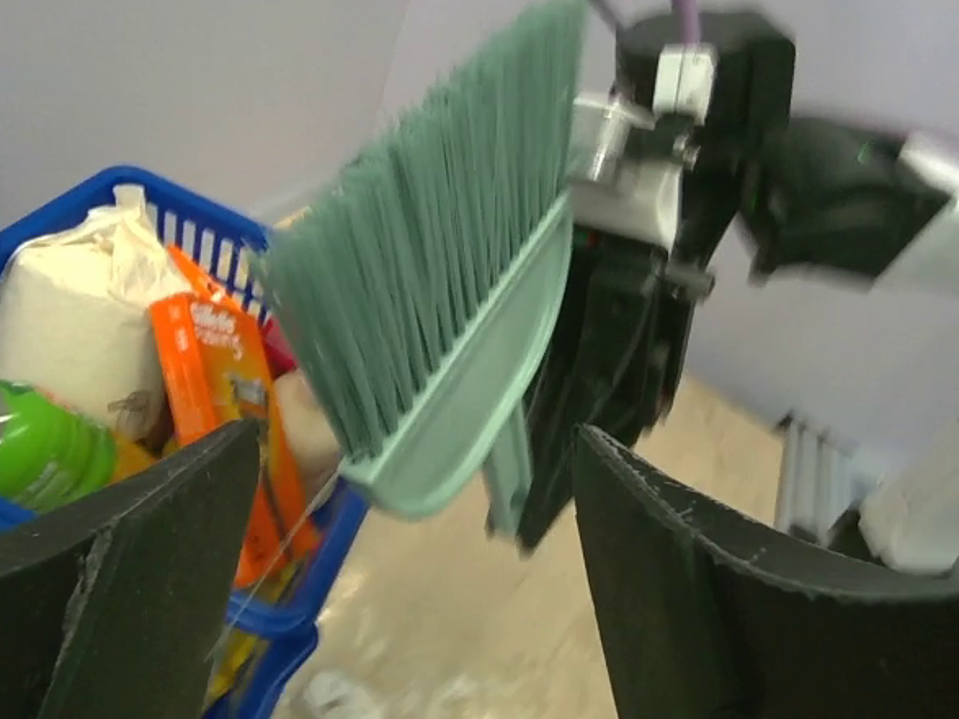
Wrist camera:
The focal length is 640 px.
Input: Moving straight from the camera at a steady speed, which of the brush handle at (507, 469) or the mint-green brush at (415, 285) would be reached later?
Output: the brush handle
Input: If the two were slid sideways, each keeping its distance from the camera, until they overlapped in the picture, which of the mint-green brush at (415, 285) or the brush handle at (507, 469) would be partly hidden?
Output: the brush handle
